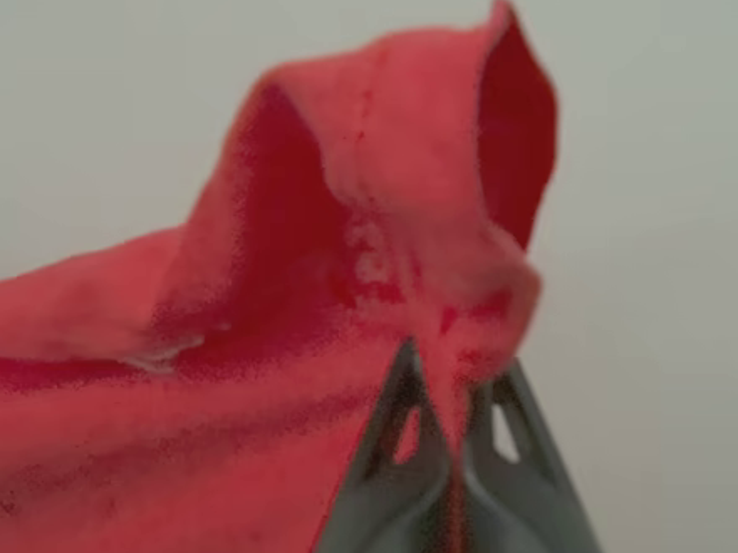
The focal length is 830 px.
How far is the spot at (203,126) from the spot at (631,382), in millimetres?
around 170 millimetres
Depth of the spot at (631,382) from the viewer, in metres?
around 0.272 metres
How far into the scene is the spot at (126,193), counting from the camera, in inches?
around 12.1 inches
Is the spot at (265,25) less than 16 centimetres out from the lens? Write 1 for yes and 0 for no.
0
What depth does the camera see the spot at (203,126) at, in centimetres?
around 28.8 centimetres
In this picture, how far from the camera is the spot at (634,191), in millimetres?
around 250 millimetres
